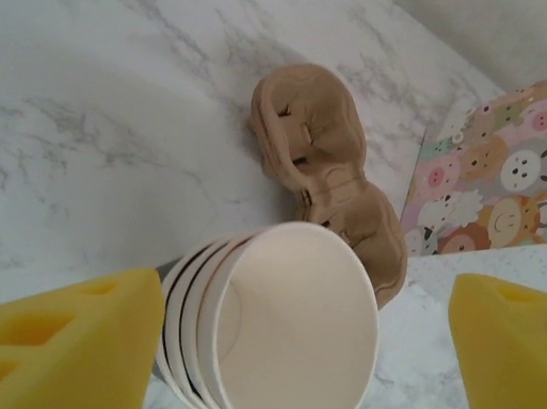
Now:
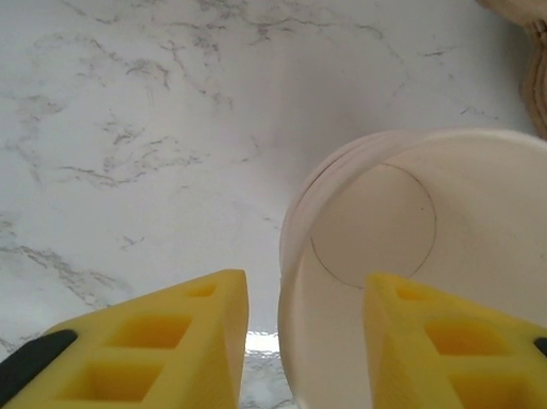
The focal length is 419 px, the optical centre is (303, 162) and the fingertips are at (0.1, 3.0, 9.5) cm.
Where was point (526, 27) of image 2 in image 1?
[296, 193]
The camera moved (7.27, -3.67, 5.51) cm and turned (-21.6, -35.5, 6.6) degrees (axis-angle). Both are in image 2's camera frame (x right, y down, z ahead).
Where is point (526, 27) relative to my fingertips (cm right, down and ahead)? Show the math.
Same point in image 1: (296, 193)
Lens distortion: small
Corrected for the turn = (296, 193) rotated by (21.6, 35.5, -6.6) degrees = (596, -4)
Shift in x = 596 − 526 = 70 px
Pixels from centre = 596 − 303 = 293 px
Depth = (focal length × move right − pixels from centre × move ahead) / shift = (419 × 7.27 − 293 × 5.51) / 70 = (3046.13 − 1614.43) / 70 = 1431.7 / 70 = 20.5 cm
Right of the camera = (x − centre x) × depth / focal length = (526 − 303) × 20.5 / 419 = 10.9 cm
Down from the camera = (y − centre y) × depth / focal length = (27 − 162) × 20.5 / 419 = -6.6 cm
From the fingertips = (right, down, depth) − fingertips = (10.9, -6.6, 20.5) − (0.1, 3.0, 9.5) = (10.8, -9.6, 11.0) cm
Between the fingers? no
